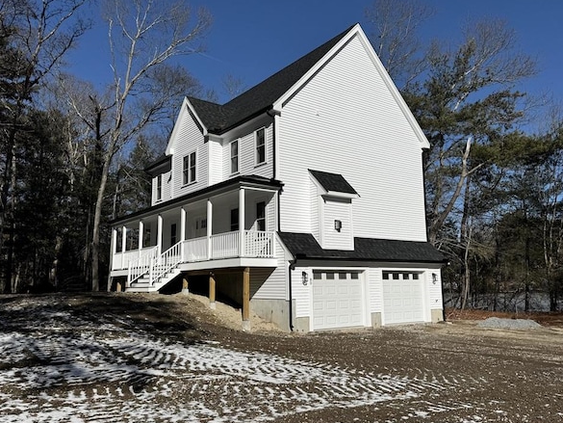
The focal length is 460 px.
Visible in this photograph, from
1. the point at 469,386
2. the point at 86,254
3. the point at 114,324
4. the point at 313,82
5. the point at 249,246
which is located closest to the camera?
the point at 469,386

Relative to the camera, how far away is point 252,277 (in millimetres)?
17040

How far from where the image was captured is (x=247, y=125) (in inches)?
738

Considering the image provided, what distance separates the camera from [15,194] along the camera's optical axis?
32.0 meters

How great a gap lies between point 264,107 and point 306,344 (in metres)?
9.30

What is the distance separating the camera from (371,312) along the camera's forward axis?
1745 centimetres

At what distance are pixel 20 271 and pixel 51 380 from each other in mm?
38780

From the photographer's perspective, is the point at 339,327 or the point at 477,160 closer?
the point at 339,327

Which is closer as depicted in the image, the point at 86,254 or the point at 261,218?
the point at 261,218

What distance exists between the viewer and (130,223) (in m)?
23.9

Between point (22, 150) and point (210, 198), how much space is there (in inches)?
959

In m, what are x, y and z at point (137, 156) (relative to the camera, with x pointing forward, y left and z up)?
(41.13, 13.01, 4.95)

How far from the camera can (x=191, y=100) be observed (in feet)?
72.9

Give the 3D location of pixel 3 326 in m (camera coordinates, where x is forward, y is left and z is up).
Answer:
(11.40, 6.95, -2.86)

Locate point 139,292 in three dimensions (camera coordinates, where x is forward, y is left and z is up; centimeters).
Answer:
(1826, 571, -324)

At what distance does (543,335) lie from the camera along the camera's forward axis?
15812mm

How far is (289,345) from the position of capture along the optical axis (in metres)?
11.9

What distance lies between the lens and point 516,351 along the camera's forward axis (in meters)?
11.8

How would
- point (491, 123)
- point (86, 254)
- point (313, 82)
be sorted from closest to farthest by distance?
point (313, 82) < point (491, 123) < point (86, 254)

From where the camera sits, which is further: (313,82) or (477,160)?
(477,160)

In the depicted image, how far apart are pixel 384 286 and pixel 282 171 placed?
6237mm

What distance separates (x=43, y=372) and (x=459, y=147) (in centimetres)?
2782

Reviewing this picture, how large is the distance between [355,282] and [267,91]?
938cm
